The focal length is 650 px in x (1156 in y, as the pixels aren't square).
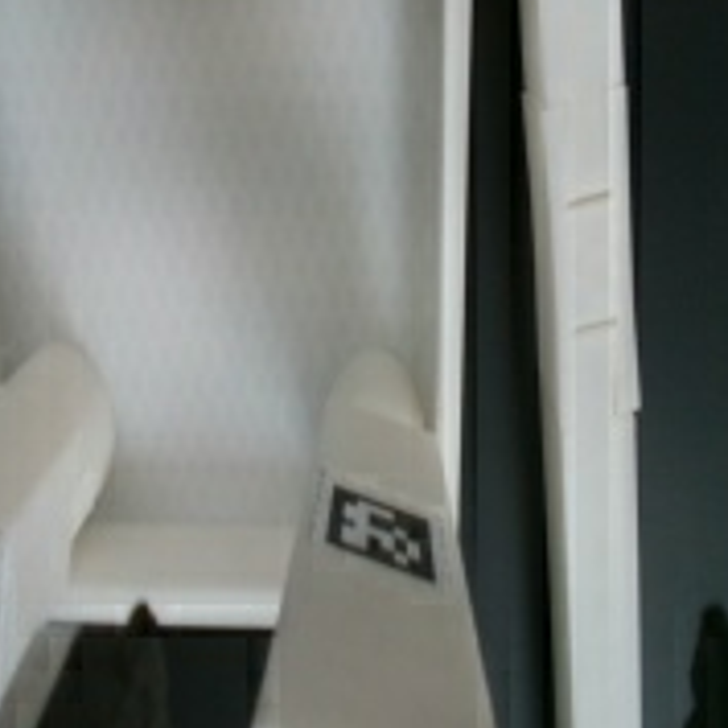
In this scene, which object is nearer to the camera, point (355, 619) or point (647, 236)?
point (355, 619)

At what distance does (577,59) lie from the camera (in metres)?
0.162

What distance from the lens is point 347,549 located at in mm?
117

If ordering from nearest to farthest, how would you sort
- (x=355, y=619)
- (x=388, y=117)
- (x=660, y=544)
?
1. (x=355, y=619)
2. (x=388, y=117)
3. (x=660, y=544)

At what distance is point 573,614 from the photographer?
7.44 inches

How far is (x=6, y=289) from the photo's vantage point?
0.692ft

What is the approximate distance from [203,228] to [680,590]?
17.3cm

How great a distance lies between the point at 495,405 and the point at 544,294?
0.035 meters

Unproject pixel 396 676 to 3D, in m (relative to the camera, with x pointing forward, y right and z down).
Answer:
(0.093, 0.005, 0.025)

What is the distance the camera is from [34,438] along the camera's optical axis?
18.5 centimetres

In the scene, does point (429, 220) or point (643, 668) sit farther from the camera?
point (643, 668)

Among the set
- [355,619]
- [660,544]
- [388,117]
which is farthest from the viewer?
[660,544]

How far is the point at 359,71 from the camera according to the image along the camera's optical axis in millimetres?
193

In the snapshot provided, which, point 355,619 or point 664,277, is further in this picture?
point 664,277

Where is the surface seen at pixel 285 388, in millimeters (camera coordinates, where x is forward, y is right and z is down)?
(212, -25, 4)

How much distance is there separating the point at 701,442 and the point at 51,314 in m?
0.212

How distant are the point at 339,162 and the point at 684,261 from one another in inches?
4.30

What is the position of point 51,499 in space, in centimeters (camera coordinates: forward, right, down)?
(17.8, -8.4, 2.0)

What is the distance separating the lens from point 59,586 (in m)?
0.190

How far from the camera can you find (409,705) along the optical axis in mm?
89

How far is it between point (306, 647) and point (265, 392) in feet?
0.406

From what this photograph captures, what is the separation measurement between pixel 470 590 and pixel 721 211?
0.105m

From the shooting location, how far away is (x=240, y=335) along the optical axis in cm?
21.0
